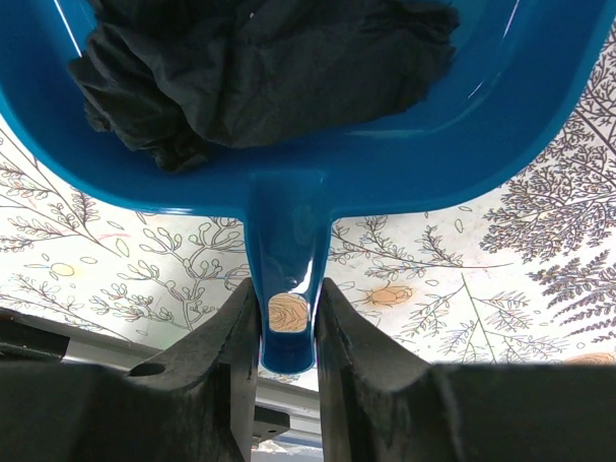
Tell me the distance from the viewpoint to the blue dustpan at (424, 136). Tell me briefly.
It's about 114 mm away.
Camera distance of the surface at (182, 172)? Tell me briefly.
Somewhere near 104 mm.
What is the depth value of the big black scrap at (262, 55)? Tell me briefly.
Somewhere near 91 mm.
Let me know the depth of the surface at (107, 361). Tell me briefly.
About 245 mm from the camera.
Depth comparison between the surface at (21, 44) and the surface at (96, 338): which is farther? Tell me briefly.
Probably the surface at (96, 338).
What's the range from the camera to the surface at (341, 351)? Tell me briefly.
I'd estimate 84 mm.
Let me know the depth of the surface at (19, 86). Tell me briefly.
Close to 86 mm.
